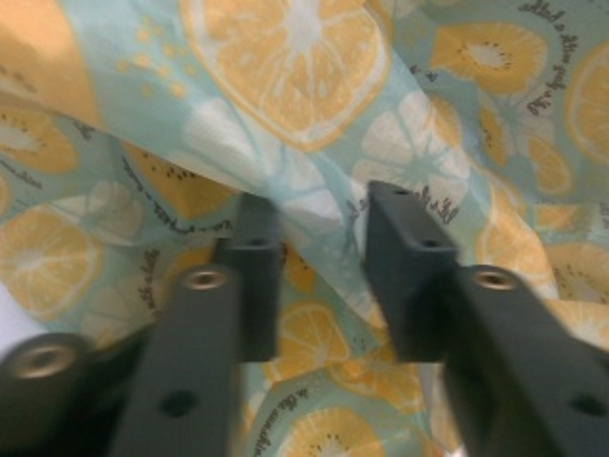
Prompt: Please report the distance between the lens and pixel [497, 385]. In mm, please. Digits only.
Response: 62

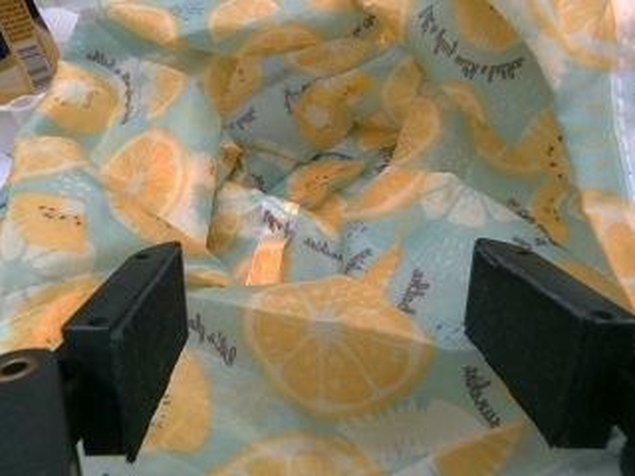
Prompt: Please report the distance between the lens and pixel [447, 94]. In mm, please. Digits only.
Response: 190

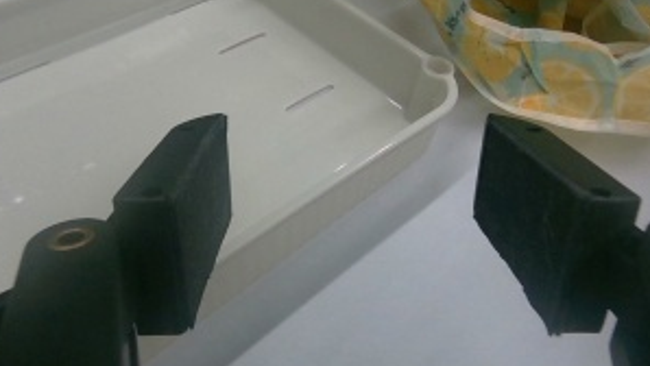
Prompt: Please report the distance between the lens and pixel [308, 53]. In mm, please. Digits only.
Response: 293

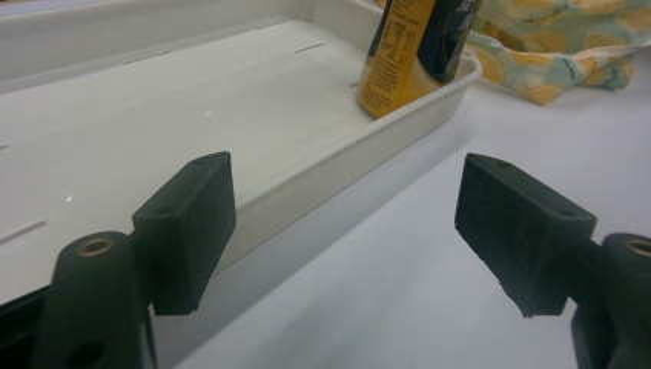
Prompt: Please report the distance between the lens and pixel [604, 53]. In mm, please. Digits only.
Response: 263

